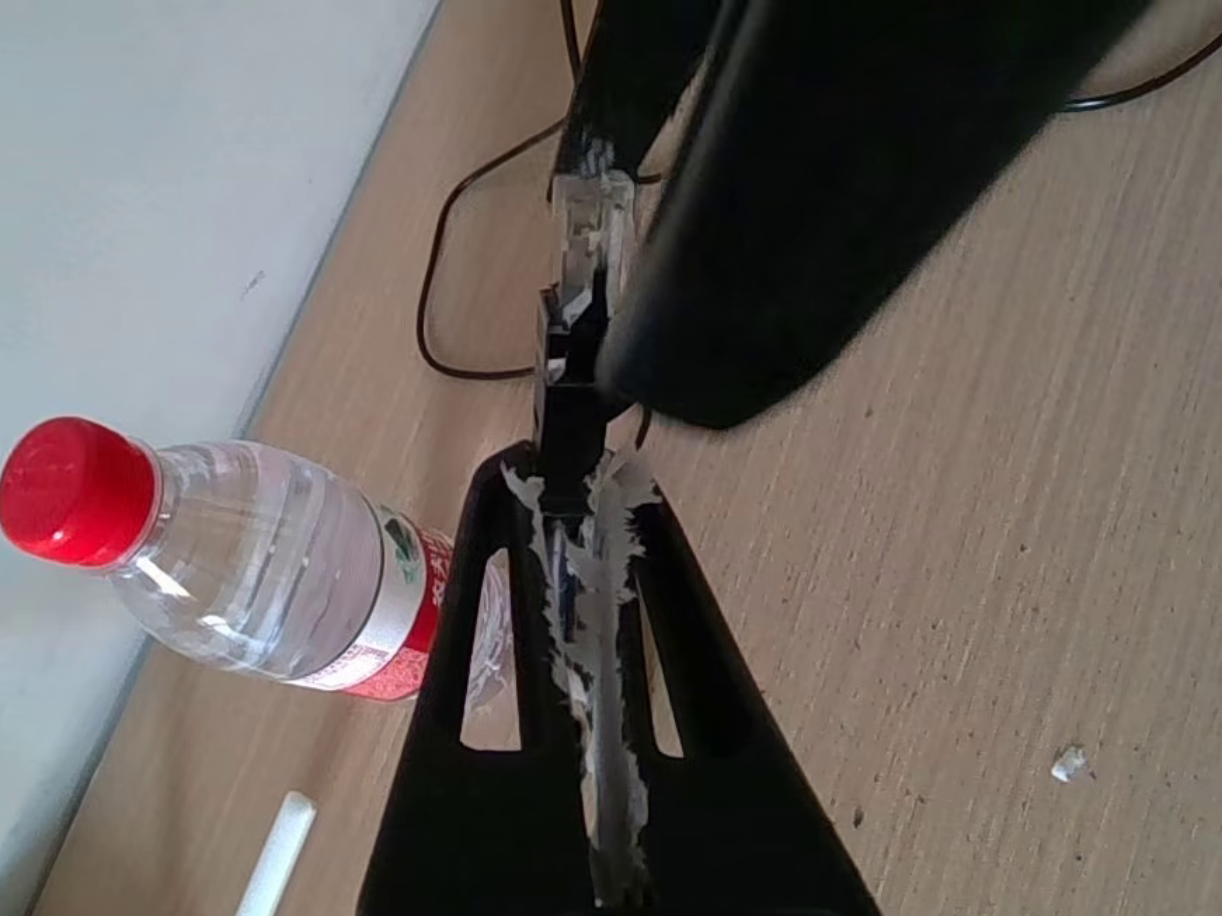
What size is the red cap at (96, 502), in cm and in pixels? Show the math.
True size: about 3.3 cm
Opposite edges: (6, 463), (146, 525)
Size in the image = sqrt((146 - 6)^2 + (525 - 463)^2) = 153 px
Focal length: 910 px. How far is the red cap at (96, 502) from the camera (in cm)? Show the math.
Depth = focal length * true size / size in the image = 910 * 3.3 / 153 = 19.6 cm
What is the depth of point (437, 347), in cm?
43.1
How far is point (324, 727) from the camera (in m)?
0.397
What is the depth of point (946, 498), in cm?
31.1
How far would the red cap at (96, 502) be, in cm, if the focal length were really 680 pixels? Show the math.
Depth = focal length * true size / size in the image = 680 * 3.3 / 153 = 14.7 cm
